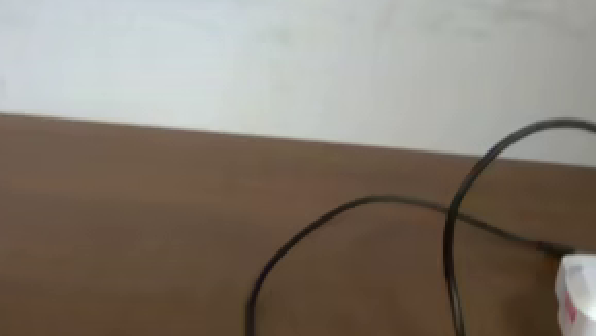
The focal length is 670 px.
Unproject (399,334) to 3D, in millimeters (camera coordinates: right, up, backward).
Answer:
(60, -98, -384)

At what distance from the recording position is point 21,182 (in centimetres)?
54.2

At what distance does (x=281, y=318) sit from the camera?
1.297ft

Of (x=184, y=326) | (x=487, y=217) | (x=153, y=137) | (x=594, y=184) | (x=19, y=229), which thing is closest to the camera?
(x=184, y=326)

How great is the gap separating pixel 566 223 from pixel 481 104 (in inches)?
5.60

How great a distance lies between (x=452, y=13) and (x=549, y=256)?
0.23 metres

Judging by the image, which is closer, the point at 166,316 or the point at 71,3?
the point at 166,316

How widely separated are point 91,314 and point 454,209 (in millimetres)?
275

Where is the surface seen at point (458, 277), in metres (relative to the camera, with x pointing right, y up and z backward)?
(0.109, -0.074, -0.443)

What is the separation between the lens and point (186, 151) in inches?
23.92

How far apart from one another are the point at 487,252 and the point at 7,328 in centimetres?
31.6

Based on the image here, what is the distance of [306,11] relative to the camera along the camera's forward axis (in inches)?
23.25

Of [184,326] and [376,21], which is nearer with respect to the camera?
[184,326]

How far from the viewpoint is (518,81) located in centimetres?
59.2

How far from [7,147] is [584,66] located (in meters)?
0.51

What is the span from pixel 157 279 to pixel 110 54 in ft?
0.91

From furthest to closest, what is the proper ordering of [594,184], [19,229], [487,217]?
[594,184] > [487,217] > [19,229]

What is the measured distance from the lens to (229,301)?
409 millimetres

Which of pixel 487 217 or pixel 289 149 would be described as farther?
pixel 289 149

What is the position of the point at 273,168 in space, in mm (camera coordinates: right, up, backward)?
(-20, -1, -584)

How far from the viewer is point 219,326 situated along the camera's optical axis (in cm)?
38.7

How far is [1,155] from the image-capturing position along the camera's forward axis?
58.4cm

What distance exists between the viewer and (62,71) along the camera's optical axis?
0.64 m
